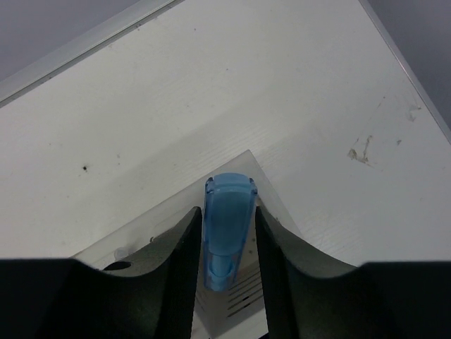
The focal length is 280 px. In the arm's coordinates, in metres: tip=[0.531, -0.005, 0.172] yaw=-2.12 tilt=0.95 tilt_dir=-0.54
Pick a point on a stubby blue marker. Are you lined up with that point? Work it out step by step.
Stubby blue marker: pixel (227, 233)
Going straight down, the gripper lands at: (228, 207)
Gap right in the picture ≈ 0.000 m
Gap up in the picture ≈ -0.013 m
Picture right, in the arm's axes = (cos(yaw), sin(yaw)) = (cos(-2.12), sin(-2.12)) = (-0.522, -0.853)
Picture up, in the arm's axes = (-sin(yaw), cos(yaw)) = (0.853, -0.522)
Move = gap right × picture right + gap up × picture up = 0.000 × (-0.522, -0.853) + (-0.013) × (0.853, -0.522) = (-0.011, 0.007) m
Target = tip + move = (0.531, -0.005) + (-0.011, 0.007) = (0.520, 0.002) m
Distance to move = √((-0.011)² + 0.007²) = 0.013 m
Lined up (within 0.02 m)? 0.013 < 0.02, so yes
